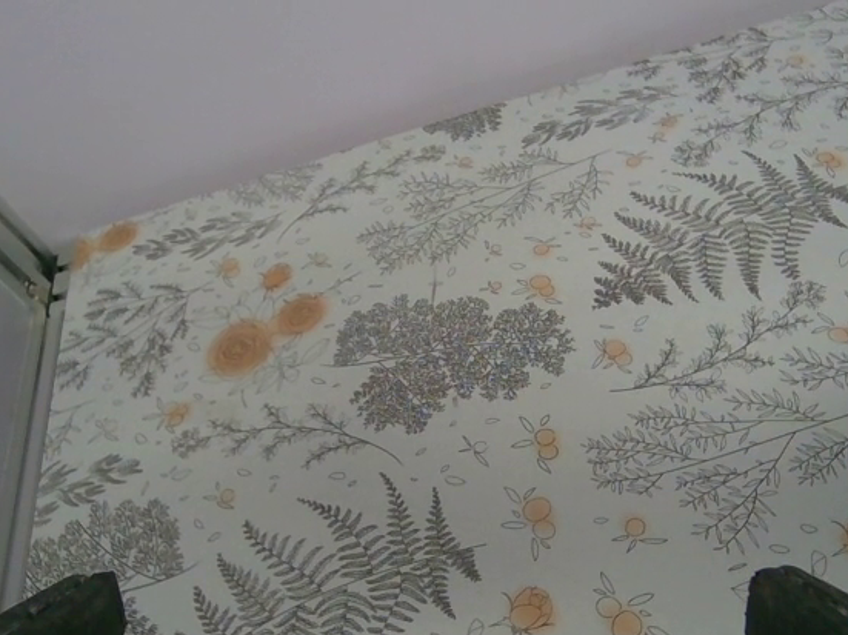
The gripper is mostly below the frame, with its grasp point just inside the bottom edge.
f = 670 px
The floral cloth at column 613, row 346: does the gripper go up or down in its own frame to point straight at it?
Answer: Down.
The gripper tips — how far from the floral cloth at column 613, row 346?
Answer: 269 mm.
